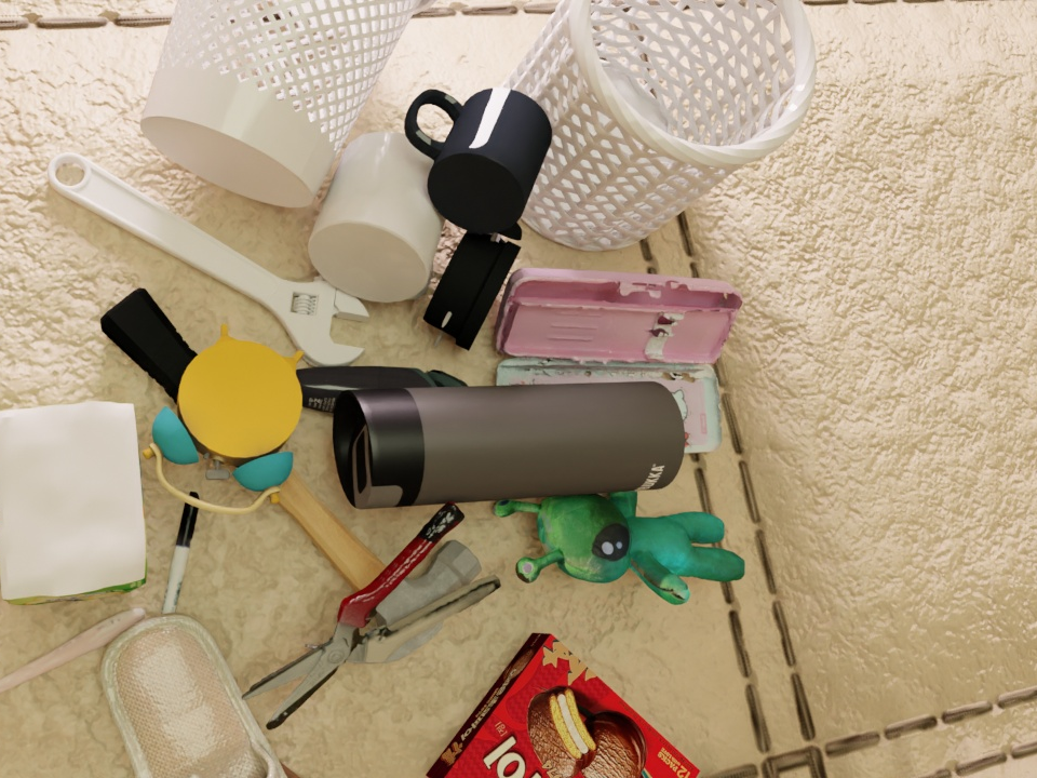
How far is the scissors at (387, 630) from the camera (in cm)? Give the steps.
Edge pixels: (269, 729), (465, 547)
Real size across the view ≈ 18.3 cm
Size in pixels = √((465 − 269)² + (729 − 547)²) = 267 px
Focal length ≈ 990 px
Depth = focal length × real size / size in pixels = 990 × 18.3 / 267 = 67.9 cm
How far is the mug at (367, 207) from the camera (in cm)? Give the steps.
Edge pixels: (379, 131), (379, 303)
Real size across the view ≈ 13.1 cm
Size in pixels = 303 − 131 = 172 px
Depth = focal length × real size / size in pixels = 990 × 13.1 / 172 = 75.4 cm
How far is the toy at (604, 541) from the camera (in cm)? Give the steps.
Edge pixels: (497, 516), (732, 552)
Real size across the view ≈ 18.3 cm
Size in pixels = √((732 − 497)² + (552 − 516)²) = 238 px
Depth = focal length × real size / size in pixels = 990 × 18.3 / 238 = 76.1 cm
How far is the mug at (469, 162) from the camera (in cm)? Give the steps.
Edge pixels: (405, 136), (552, 136)
Real size across the view ≈ 10.5 cm
Size in pixels = 552 − 405 = 147 px
Depth = focal length × real size / size in pixels = 990 × 10.5 / 147 = 70.7 cm
